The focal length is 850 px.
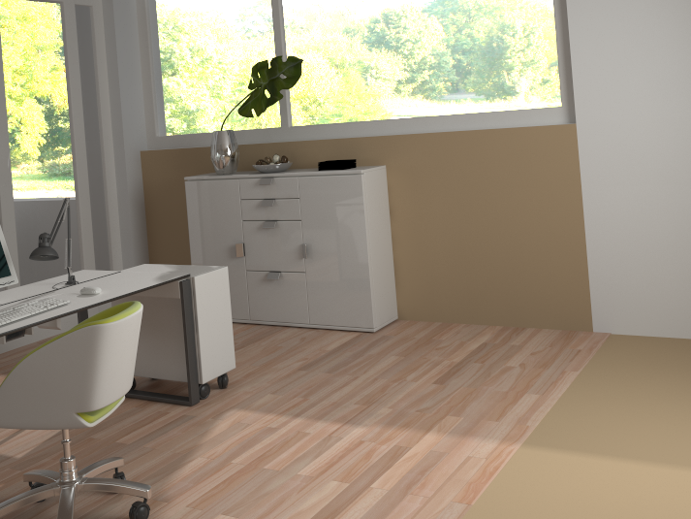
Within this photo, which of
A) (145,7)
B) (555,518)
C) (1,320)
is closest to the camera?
(555,518)

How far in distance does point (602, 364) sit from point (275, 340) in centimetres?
210

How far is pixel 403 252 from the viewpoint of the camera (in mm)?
6088

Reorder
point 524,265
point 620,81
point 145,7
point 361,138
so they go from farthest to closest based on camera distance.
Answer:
point 145,7 > point 361,138 > point 524,265 > point 620,81

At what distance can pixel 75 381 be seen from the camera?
10.4ft

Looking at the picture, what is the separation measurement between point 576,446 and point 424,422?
2.33ft

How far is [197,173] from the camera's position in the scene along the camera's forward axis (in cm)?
683

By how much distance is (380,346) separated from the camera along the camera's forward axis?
5.56 meters

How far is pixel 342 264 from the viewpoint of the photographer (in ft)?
19.4

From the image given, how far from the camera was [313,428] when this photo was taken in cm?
426

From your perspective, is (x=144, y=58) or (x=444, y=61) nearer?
(x=444, y=61)

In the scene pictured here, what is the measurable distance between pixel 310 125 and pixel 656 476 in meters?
3.66

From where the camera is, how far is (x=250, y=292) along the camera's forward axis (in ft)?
20.7

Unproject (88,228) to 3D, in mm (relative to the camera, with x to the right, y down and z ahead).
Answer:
(-2030, -237, 6707)

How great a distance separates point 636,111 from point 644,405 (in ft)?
5.97

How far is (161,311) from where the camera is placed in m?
4.76

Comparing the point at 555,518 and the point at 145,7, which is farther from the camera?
the point at 145,7

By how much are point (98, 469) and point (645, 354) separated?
3087 millimetres

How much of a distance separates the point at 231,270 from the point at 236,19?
196 centimetres

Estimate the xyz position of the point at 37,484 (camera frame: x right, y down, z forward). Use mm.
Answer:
(-1262, 908, 3626)

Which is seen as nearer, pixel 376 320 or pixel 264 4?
pixel 376 320

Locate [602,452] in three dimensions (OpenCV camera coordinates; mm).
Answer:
(1059, 781, 3786)

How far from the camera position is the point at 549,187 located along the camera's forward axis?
18.1 ft
